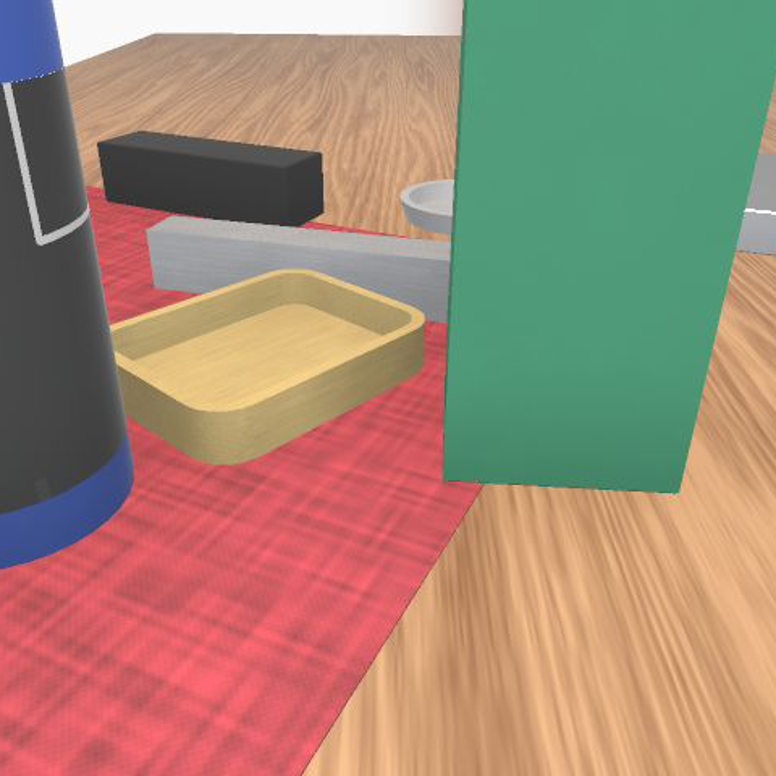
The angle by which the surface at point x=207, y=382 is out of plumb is 90°.
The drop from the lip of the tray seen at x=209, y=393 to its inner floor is 0.5 inches.
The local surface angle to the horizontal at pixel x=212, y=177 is 90°.
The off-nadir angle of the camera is 61°.
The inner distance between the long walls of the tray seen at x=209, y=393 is 2.5 inches.
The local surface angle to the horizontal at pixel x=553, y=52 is 90°.
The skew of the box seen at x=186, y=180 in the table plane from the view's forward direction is 65°.
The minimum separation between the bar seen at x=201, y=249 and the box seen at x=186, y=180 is 2.5 inches.
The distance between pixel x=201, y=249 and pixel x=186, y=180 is 4.3 inches.
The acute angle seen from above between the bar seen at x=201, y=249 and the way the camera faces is 75°.
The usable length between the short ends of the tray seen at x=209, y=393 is 3.3 inches.
